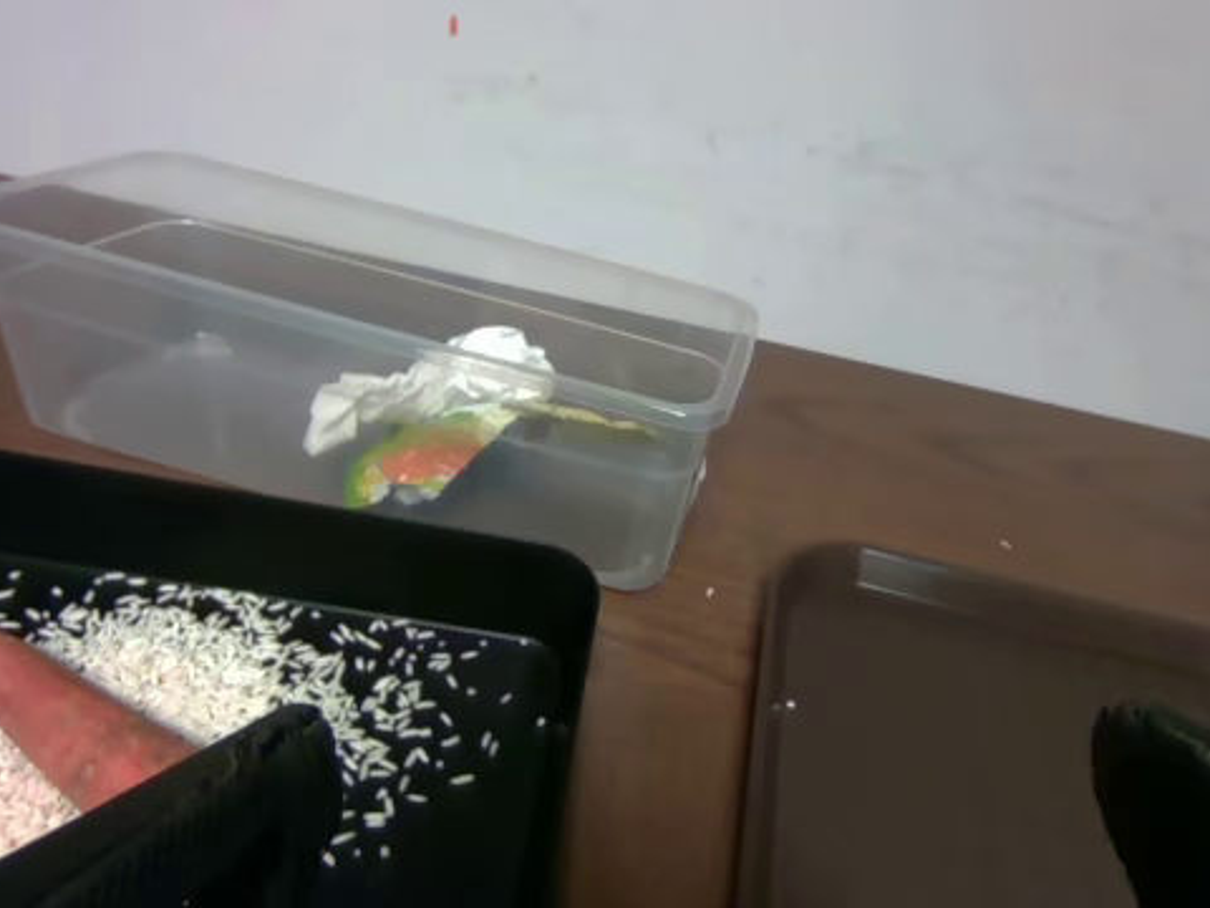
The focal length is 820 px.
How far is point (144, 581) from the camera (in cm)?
30.1
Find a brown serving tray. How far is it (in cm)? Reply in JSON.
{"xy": [944, 672], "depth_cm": 35.3}
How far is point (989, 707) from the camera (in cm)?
34.1
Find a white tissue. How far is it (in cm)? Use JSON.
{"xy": [449, 382], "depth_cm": 31.2}
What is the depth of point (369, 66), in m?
0.537
